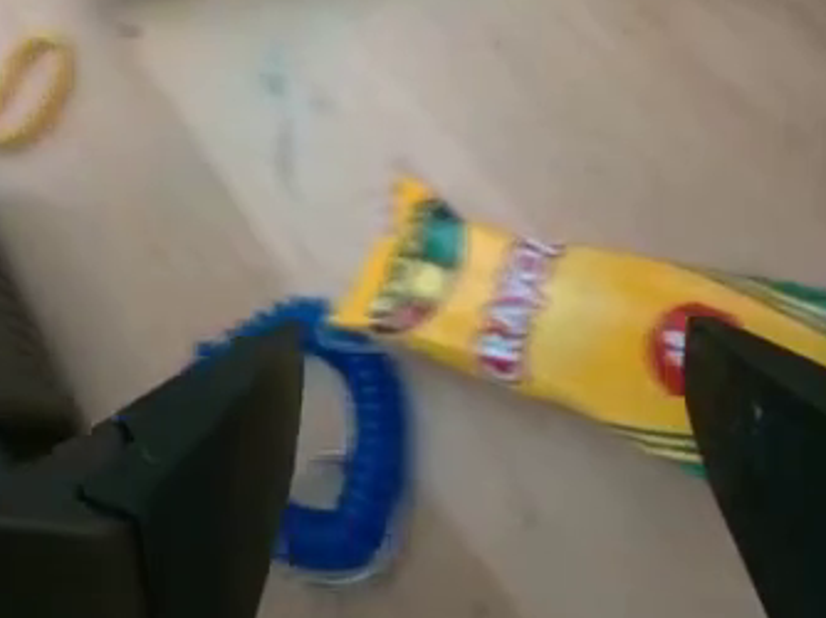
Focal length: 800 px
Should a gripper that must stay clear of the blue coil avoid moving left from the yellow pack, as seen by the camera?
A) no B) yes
B)
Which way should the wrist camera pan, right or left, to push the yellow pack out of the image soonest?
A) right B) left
B)
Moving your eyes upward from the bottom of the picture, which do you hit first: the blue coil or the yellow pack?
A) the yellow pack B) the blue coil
B)
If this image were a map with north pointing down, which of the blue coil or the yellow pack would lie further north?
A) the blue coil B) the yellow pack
A)
